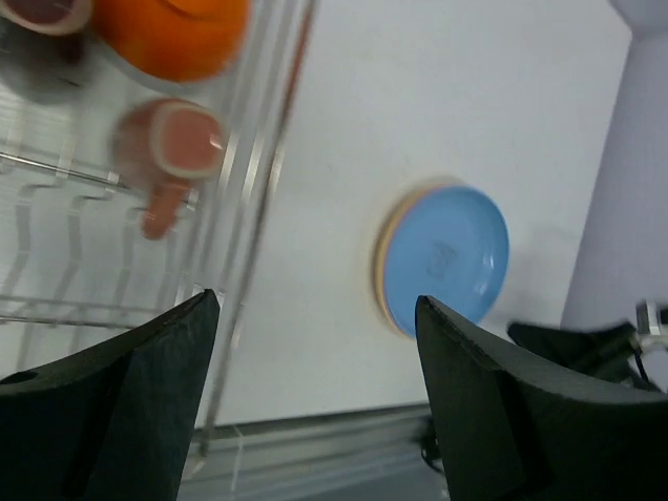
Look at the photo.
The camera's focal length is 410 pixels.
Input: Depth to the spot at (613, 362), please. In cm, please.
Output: 43.6 cm
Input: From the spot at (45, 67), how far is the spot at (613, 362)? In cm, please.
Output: 58.1 cm
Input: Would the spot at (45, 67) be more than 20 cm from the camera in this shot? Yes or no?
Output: yes
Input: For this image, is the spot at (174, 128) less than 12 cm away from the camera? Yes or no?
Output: no
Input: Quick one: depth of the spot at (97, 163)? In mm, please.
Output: 315 mm
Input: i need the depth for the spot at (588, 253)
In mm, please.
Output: 820 mm
